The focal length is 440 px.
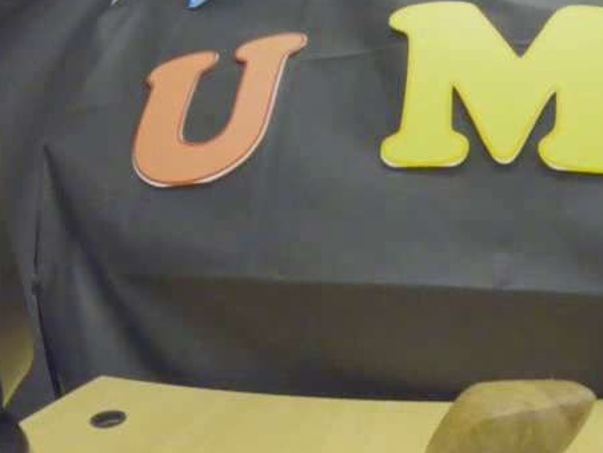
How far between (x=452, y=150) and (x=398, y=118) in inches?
3.75

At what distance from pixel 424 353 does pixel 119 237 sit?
588 millimetres

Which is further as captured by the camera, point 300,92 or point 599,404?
point 300,92

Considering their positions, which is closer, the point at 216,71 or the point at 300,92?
the point at 300,92

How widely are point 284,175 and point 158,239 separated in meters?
0.254

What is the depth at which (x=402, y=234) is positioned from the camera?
22.43 inches

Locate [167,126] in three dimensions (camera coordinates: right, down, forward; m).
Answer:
(-0.253, -0.220, 0.763)

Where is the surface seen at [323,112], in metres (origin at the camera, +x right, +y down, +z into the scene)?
(0.021, -0.194, 0.644)

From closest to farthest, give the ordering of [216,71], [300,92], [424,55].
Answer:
1. [424,55]
2. [300,92]
3. [216,71]

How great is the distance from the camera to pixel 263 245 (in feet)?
2.134

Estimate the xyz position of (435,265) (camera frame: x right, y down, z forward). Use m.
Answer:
(0.172, 0.054, 0.548)

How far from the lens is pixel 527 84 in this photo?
0.521 metres

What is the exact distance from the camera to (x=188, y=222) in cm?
71.2

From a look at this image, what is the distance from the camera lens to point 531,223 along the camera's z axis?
0.503 meters

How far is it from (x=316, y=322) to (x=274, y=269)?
108 millimetres

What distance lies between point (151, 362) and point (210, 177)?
38.4 centimetres

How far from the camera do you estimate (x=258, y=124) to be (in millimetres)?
686

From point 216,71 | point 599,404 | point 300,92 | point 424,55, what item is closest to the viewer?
point 599,404

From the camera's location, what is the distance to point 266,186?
0.661 meters

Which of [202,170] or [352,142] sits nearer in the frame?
[352,142]

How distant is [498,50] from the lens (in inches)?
21.41

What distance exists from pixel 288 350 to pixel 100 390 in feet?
1.115

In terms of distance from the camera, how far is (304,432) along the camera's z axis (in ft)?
1.475
